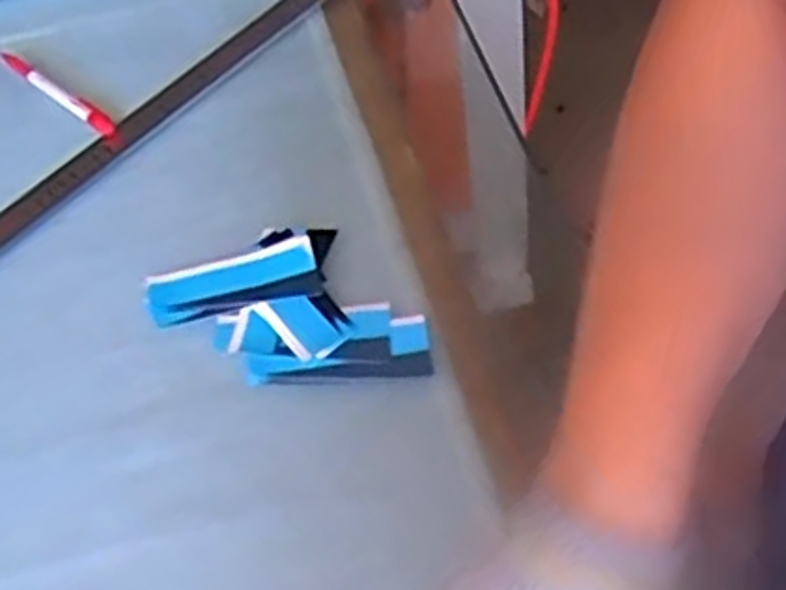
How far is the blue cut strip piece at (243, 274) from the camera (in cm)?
61.2
